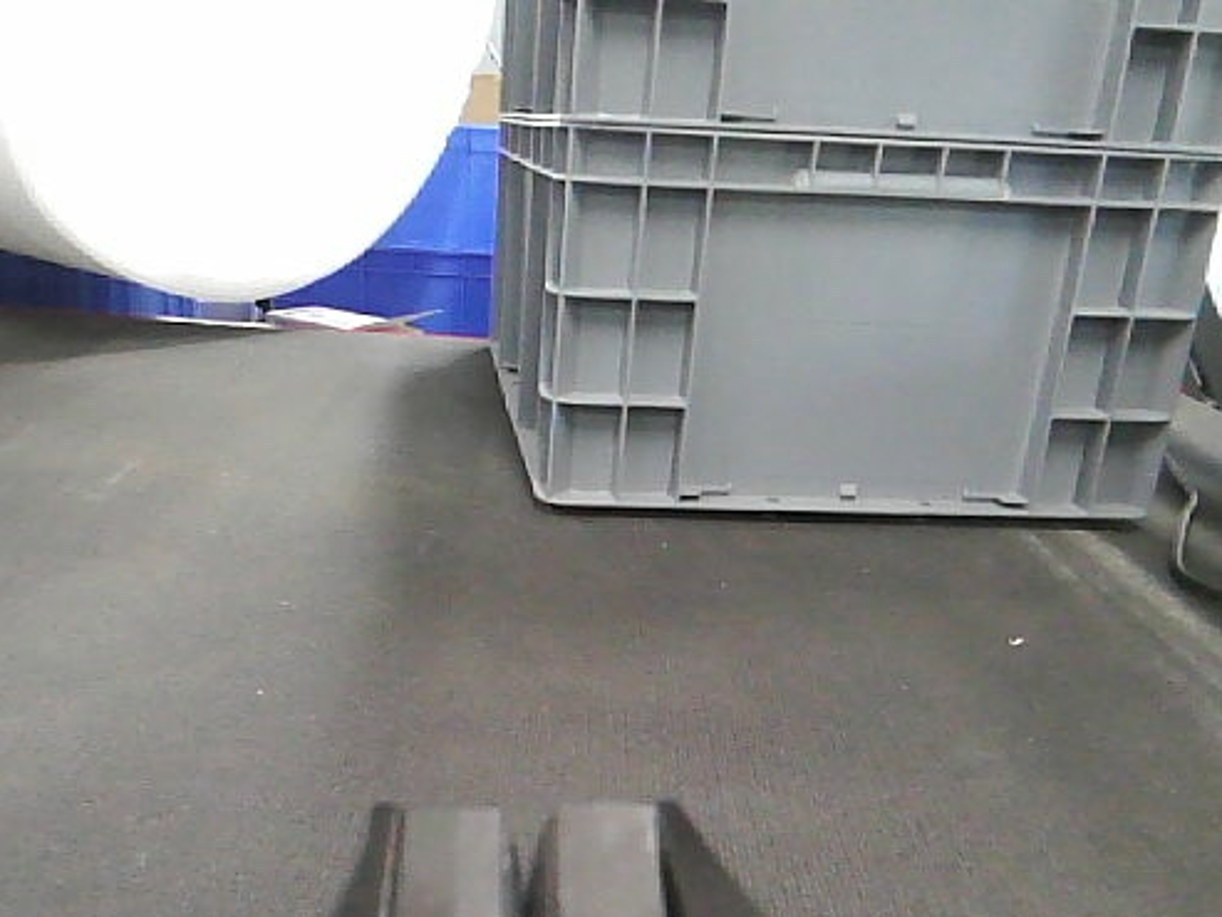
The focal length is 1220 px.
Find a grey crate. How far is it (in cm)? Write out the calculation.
Location: (861, 249)
Edges: (846, 512), (866, 143)
Span in the image = sqrt((866 - 846)**2 + (512 - 143)**2) = 370 px
True span ~ 22.0 cm
Depth = focal length * true span / span in the image = 1220 * 22.0 / 370 = 72.5 cm
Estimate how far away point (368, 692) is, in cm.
53.0
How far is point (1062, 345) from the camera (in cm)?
74.3
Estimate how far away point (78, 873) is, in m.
0.396
